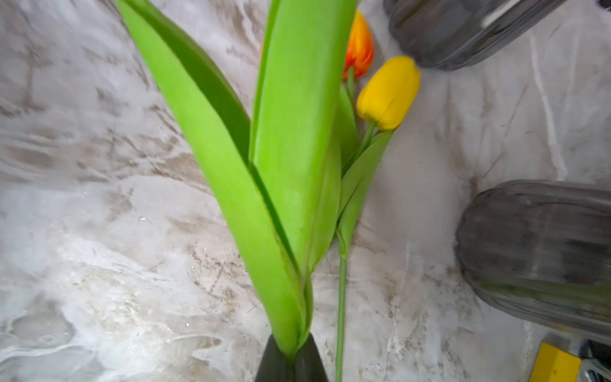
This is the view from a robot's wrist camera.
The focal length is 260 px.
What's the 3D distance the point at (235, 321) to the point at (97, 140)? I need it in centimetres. Approximately 14.9 cm.
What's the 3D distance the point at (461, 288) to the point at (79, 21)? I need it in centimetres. Approximately 34.4 cm.
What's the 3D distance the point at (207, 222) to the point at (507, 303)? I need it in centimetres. Approximately 22.8 cm.
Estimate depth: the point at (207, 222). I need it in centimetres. 17.9 cm or so.
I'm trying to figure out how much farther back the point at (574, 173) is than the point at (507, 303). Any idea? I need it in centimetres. About 6.7 cm further away.
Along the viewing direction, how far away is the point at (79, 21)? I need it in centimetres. 16.1 cm or so.
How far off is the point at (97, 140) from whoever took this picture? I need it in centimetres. I'd estimate 16.2 cm.
